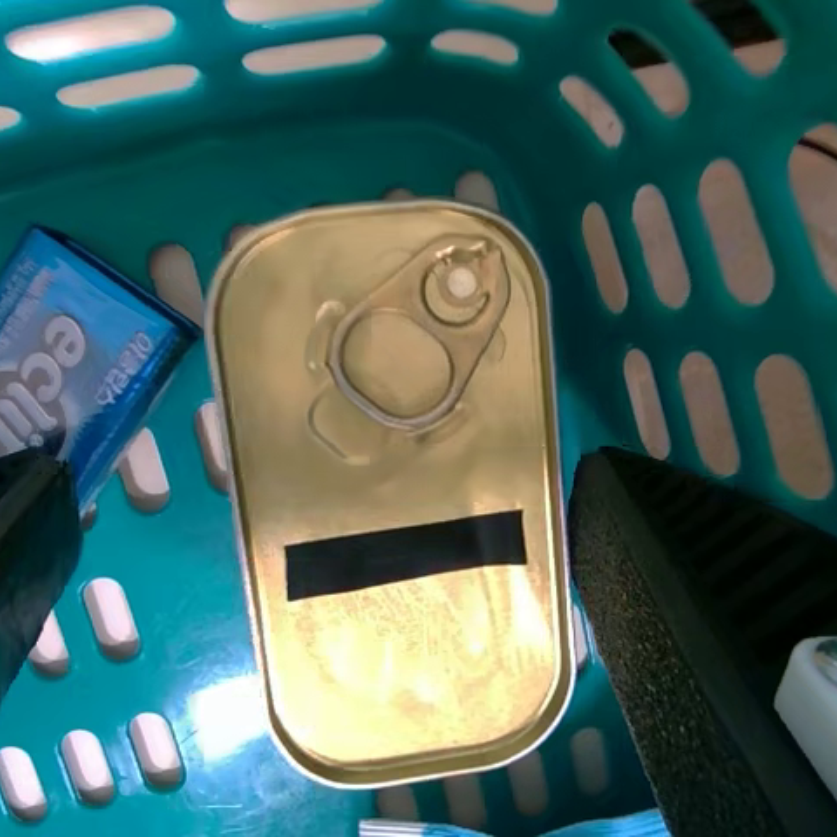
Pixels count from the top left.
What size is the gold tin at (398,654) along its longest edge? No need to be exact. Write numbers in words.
ten centimetres
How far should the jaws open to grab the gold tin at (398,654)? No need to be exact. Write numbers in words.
six centimetres
